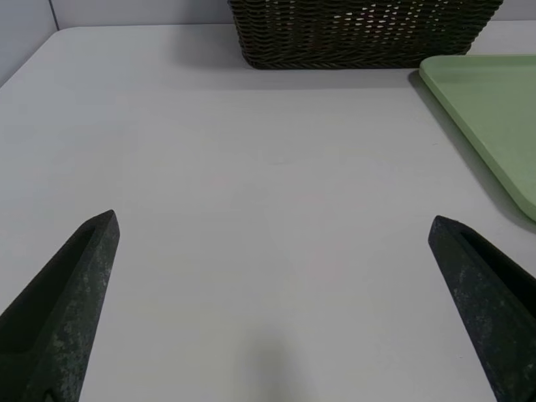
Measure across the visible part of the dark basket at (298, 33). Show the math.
Physical size ≈ 24.1 cm
Opposite edges: (238, 34), (477, 34)
Size in pixels = 477 − 238 = 239 px
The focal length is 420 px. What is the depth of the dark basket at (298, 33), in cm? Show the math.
Depth = focal length × physical size / size in pixels = 420 × 24.1 / 239 = 42.4 cm
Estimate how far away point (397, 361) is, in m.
0.193
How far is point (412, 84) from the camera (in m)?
0.414
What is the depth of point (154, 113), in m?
0.381
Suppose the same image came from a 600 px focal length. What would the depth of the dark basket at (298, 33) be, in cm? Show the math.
Depth = focal length × physical size / size in pixels = 600 × 24.1 / 239 = 60.5 cm
